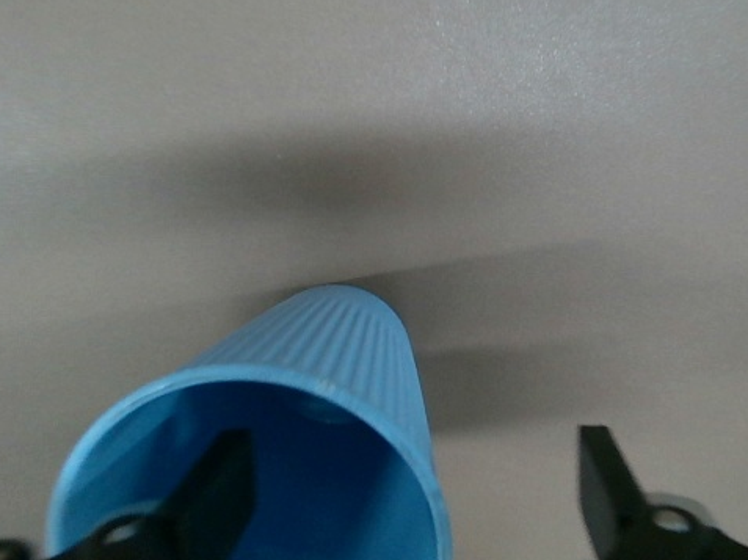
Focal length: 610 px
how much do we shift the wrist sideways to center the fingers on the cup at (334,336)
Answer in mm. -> left 20 millimeters
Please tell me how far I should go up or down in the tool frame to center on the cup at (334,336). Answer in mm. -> up 31 millimeters
